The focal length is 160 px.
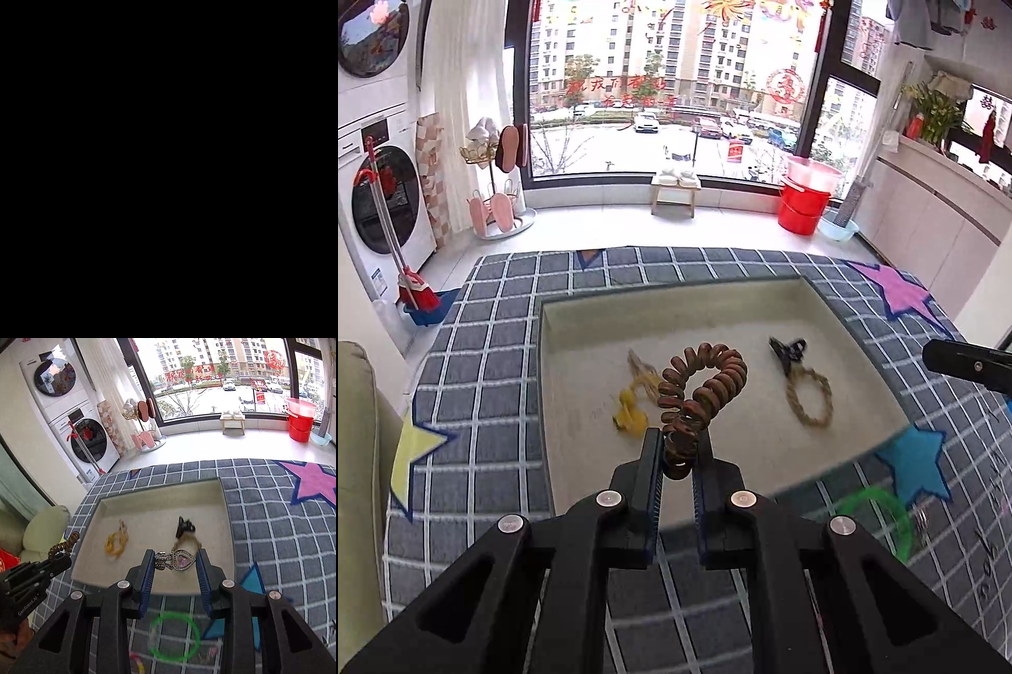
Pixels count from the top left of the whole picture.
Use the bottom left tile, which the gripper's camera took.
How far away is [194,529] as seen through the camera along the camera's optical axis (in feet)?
0.874

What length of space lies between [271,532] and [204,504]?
137 mm

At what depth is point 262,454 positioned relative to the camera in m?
1.186

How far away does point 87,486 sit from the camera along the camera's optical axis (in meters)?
1.240

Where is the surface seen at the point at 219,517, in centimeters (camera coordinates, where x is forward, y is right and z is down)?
(27.1, 9.1, 2.0)

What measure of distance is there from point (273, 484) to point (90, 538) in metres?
0.416

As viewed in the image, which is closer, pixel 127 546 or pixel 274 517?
pixel 274 517

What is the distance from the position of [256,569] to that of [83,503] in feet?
1.563

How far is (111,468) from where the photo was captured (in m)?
1.818

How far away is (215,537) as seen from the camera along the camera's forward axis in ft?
0.812

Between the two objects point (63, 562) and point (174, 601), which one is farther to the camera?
point (174, 601)

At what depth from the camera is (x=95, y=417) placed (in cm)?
143.1

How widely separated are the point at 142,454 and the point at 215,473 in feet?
5.180

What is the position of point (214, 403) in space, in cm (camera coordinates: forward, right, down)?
(153.6, 52.7, -122.4)

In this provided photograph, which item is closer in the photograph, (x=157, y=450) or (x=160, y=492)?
(x=160, y=492)

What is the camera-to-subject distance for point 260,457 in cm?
116.3

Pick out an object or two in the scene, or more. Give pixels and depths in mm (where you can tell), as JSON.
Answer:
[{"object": "shallow beige tray", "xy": [153, 503], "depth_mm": 339}, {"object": "green ring", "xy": [175, 636]}, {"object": "yellow hair tie", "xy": [115, 544]}, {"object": "black clip", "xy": [185, 528], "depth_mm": 261}, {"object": "pink stone", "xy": [182, 560], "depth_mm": 124}]

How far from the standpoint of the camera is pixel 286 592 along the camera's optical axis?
15.1cm
